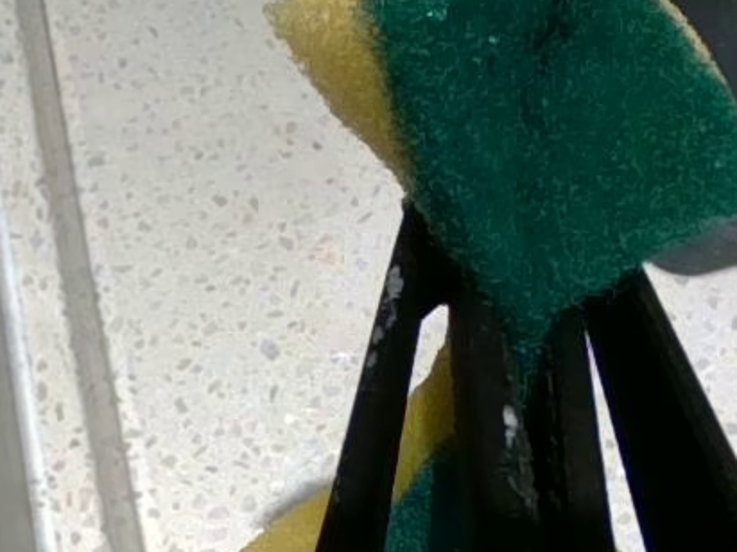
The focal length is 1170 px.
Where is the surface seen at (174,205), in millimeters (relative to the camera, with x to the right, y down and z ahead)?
(-60, -22, 369)

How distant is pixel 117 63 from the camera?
0.393 metres

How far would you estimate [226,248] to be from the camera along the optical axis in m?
0.361

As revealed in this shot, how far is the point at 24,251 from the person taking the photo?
329 millimetres

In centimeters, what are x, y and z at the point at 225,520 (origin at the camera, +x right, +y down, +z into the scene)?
(-3.9, 6.6, 32.1)

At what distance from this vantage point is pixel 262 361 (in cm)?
34.3

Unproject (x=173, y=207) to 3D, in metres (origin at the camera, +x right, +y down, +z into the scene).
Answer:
(-0.060, -0.022, 0.368)

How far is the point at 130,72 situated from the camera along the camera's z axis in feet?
1.283

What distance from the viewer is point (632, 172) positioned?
9.1cm

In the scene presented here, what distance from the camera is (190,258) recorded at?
1.183 feet

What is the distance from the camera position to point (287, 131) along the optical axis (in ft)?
1.238

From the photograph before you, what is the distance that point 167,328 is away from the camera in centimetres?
35.1
